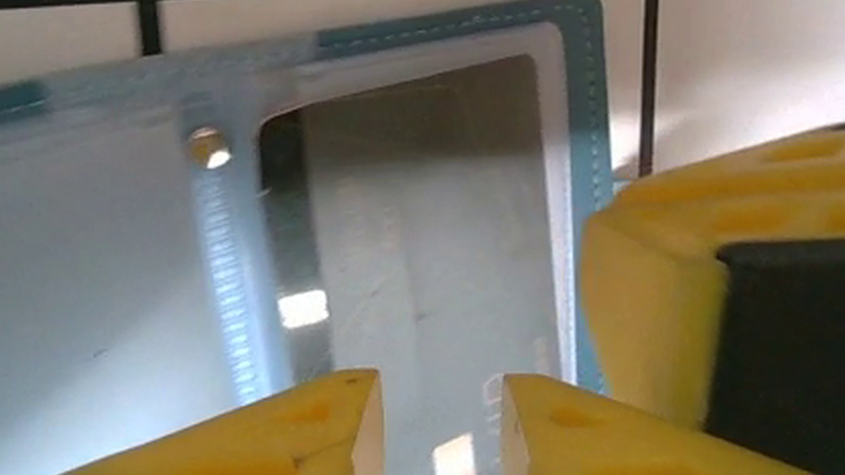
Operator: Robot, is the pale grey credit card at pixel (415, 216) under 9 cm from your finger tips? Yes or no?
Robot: Yes.
